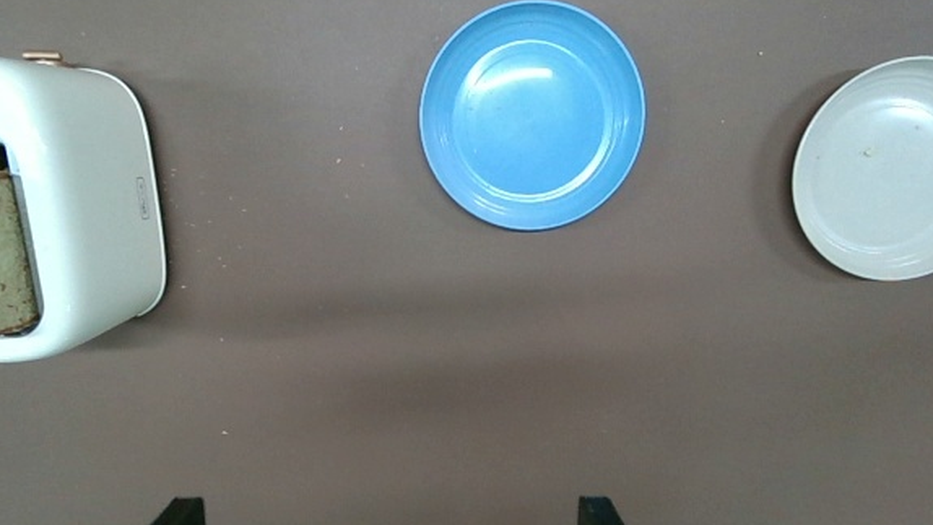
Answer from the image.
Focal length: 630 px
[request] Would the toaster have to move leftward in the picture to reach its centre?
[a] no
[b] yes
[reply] [a] no
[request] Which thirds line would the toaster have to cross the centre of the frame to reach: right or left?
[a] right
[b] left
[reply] [a] right
